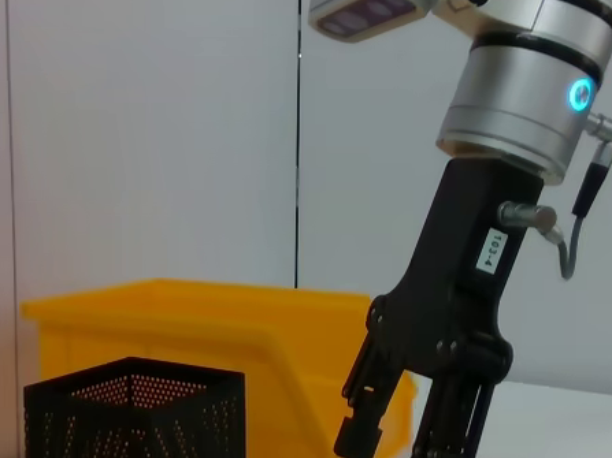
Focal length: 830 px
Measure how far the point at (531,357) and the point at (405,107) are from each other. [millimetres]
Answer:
Approximately 281 millimetres.
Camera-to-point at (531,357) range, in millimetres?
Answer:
Approximately 830 millimetres.
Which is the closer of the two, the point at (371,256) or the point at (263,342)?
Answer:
The point at (263,342).
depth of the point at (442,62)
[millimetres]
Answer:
Approximately 848 millimetres.
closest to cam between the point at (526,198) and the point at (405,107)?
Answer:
The point at (526,198).
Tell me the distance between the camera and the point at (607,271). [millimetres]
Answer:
Approximately 799 millimetres.
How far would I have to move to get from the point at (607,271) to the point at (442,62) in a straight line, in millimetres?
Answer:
Approximately 258 millimetres.
